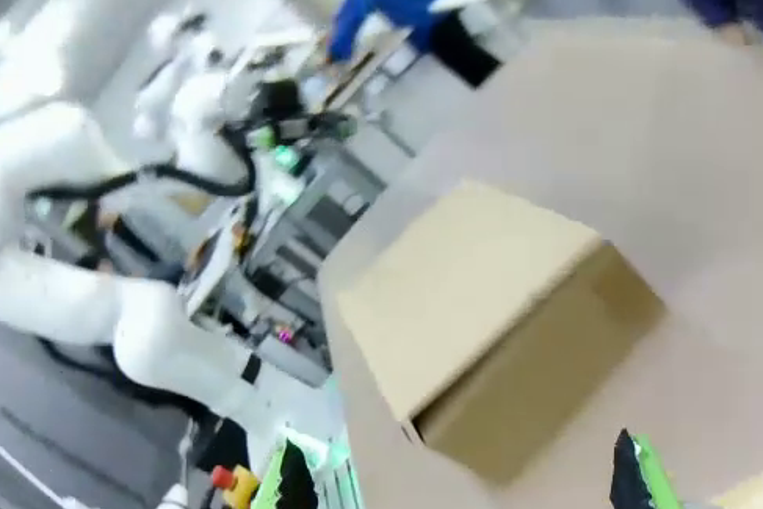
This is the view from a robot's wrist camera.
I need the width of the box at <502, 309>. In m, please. It measures about 0.181 m.
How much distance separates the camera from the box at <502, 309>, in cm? Roughly 37.7 cm from the viewpoint.
